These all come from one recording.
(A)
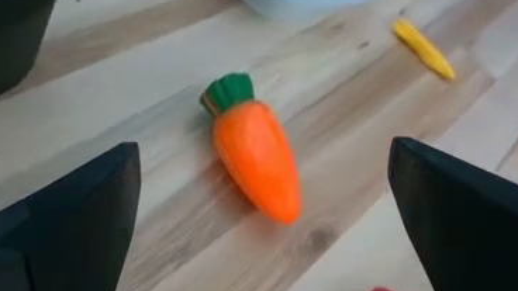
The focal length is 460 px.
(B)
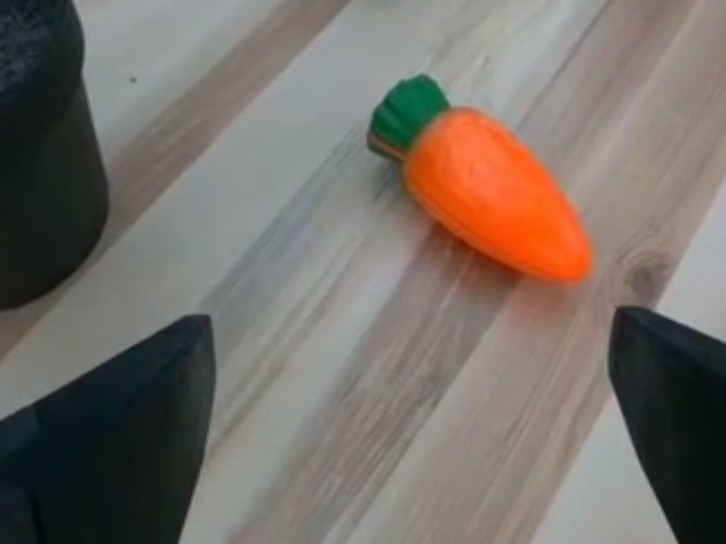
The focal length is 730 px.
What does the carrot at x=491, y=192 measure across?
38 mm

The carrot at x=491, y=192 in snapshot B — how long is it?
92 mm

